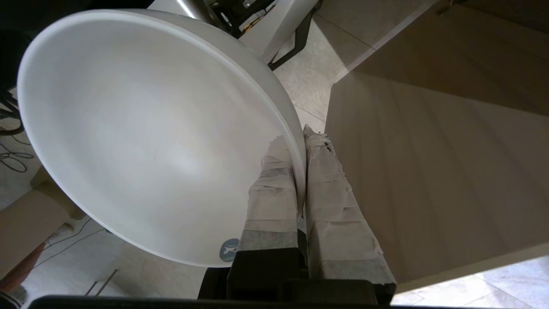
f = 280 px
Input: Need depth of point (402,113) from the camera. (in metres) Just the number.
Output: 0.508
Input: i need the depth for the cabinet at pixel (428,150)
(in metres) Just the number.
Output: 0.379
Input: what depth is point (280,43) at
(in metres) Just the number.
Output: 0.787
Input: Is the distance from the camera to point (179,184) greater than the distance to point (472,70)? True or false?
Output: False.
